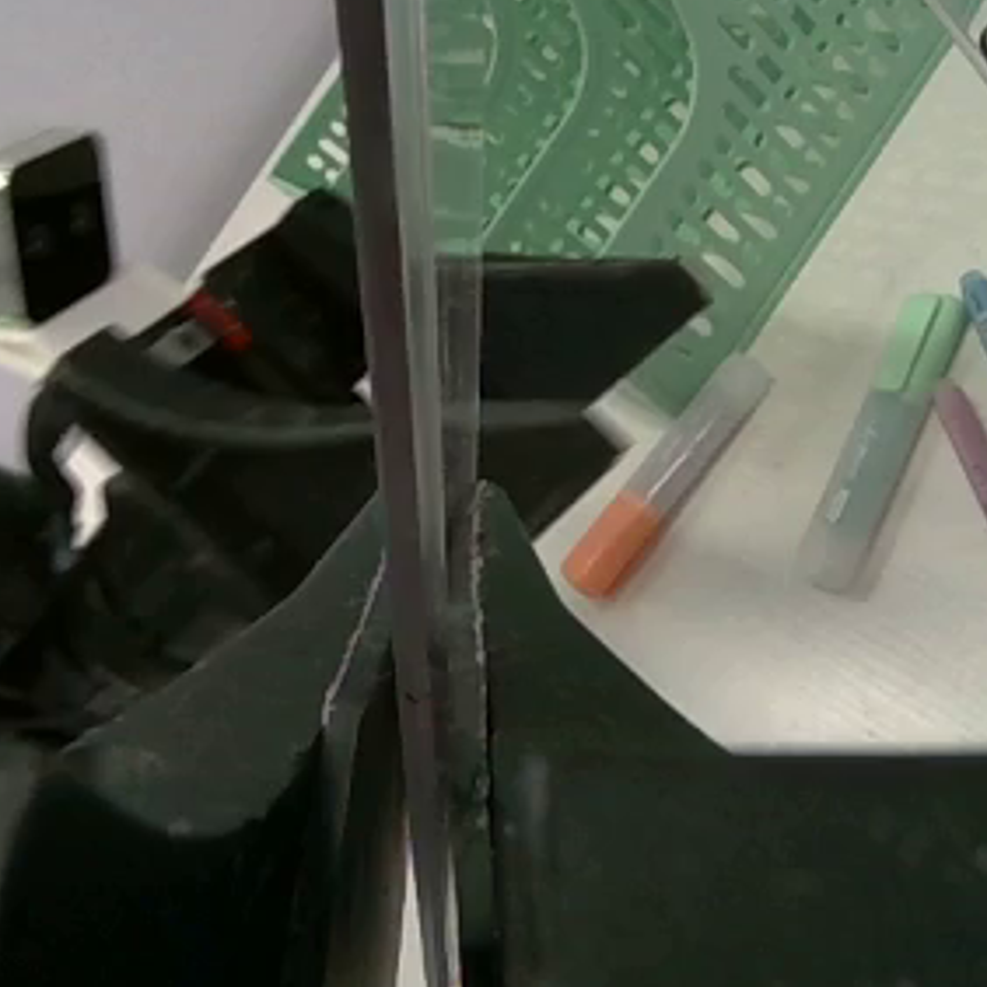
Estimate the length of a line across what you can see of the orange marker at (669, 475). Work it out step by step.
True size ≈ 11.8 cm
Edges: (579, 590), (757, 364)
Size in the image = √((757 − 579)² + (590 − 364)²) = 288 px
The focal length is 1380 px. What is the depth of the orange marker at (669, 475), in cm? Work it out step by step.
Depth = focal length × true size / size in the image = 1380 × 11.8 / 288 = 56.5 cm
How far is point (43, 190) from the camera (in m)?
0.336
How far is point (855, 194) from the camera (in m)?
0.589
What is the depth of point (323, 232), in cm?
38.5
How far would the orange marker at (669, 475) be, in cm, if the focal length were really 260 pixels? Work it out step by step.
Depth = focal length × true size / size in the image = 260 × 11.8 / 288 = 10.7 cm
